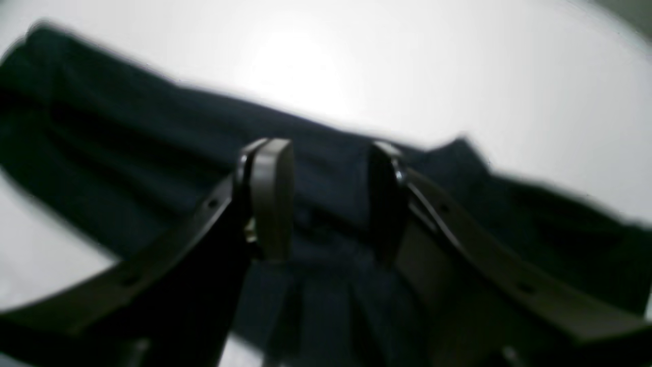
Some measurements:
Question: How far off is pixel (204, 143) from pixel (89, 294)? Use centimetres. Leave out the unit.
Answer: 21.8

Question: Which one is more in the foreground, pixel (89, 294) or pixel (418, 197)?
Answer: pixel (89, 294)

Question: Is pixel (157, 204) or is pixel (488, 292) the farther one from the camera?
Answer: pixel (157, 204)

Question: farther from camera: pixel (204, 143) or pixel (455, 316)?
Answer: pixel (204, 143)

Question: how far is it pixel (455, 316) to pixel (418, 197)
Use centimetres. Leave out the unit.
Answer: 3.2

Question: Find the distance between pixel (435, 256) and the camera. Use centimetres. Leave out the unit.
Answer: 7.4

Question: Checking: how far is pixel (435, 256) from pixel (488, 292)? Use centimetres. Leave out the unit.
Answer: 1.8

